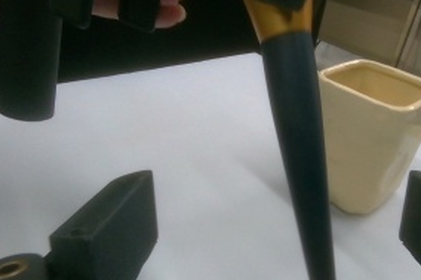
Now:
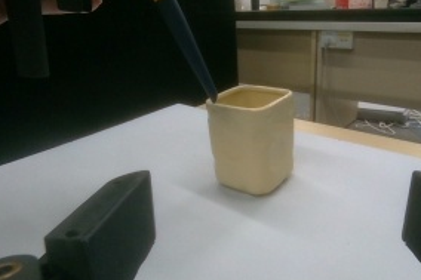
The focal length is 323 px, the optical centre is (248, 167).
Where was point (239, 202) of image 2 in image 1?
hidden
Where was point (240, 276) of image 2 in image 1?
out of view
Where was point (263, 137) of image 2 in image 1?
[389, 146]
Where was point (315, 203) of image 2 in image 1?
out of view
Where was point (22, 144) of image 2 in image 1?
[77, 62]
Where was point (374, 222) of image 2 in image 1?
out of view
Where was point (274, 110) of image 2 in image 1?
[418, 113]
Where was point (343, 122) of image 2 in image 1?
hidden
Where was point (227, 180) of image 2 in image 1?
hidden
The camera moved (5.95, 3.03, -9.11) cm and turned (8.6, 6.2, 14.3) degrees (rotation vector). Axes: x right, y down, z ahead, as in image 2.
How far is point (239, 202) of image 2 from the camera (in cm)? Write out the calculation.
Same point in image 1: hidden, so can't triangulate
Depth: about 37.2 cm
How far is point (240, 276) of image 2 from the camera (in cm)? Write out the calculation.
Same point in image 1: out of view, so can't triangulate
Depth: about 27.4 cm
